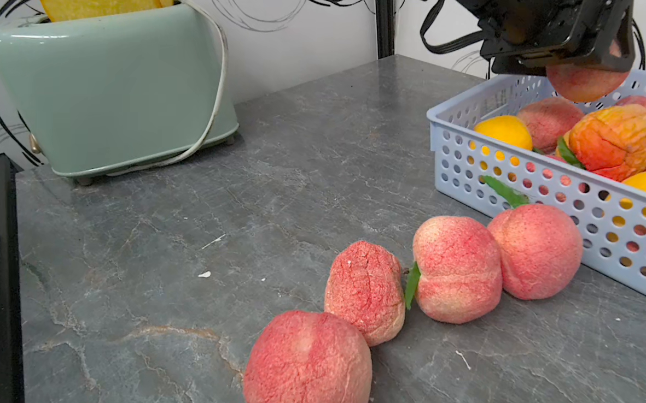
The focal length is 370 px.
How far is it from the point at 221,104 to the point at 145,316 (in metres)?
0.286

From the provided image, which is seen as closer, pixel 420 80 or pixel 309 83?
pixel 420 80

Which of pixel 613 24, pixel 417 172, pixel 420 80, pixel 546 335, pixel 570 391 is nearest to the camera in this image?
pixel 570 391

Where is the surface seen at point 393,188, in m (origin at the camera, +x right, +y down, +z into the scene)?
(0.083, -0.013, 0.418)

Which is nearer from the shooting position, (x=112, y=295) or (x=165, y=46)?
(x=112, y=295)

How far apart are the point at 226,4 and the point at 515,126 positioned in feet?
1.821

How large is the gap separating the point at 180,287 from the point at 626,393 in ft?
1.137

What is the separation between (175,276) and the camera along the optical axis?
35.3 centimetres

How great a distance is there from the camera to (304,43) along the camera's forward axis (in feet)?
2.598

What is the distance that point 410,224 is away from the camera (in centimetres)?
36.4

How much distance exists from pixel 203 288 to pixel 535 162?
0.300 meters

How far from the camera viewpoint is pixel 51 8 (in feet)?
1.451

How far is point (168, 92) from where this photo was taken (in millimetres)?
485

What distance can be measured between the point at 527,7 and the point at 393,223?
20.7cm

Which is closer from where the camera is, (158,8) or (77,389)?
(77,389)

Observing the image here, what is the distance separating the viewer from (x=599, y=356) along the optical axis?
0.222m

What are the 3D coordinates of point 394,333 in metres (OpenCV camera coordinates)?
(0.051, 0.087, 0.248)

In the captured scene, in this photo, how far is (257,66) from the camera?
0.759 meters

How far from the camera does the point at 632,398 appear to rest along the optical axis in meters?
0.197

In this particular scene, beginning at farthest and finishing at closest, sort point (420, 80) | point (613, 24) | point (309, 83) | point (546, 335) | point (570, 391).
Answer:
point (309, 83)
point (420, 80)
point (613, 24)
point (546, 335)
point (570, 391)

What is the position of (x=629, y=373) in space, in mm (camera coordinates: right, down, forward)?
(202, 106, 209)

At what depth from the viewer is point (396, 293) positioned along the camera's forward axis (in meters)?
0.244

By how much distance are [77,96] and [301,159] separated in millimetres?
252
